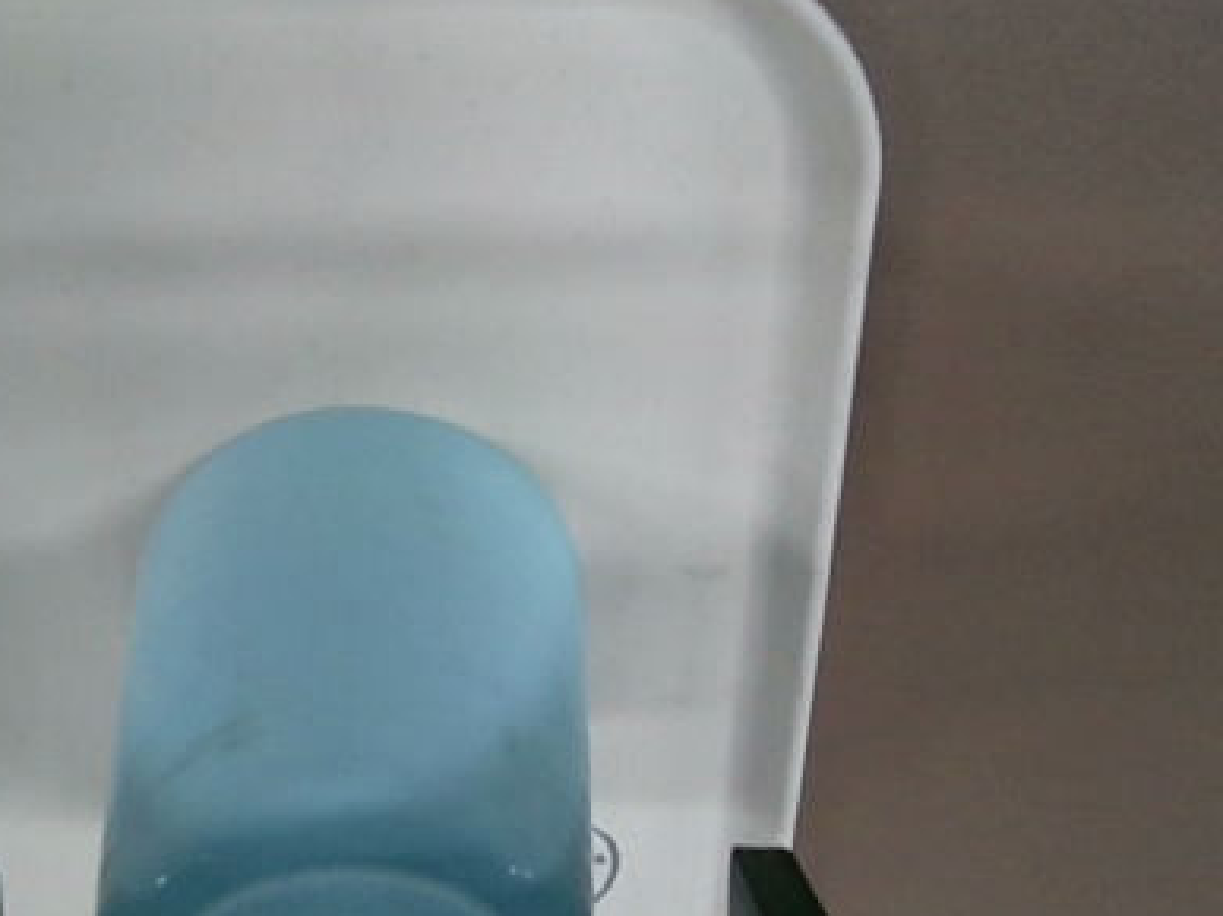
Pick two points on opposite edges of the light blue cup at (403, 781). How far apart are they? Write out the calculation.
Real span: about 5.7 cm
Edges: (115, 781), (589, 781)
Span in pixels = 589 - 115 = 474 px
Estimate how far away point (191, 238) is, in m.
0.182
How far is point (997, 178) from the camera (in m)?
0.188
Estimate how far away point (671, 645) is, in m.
0.215
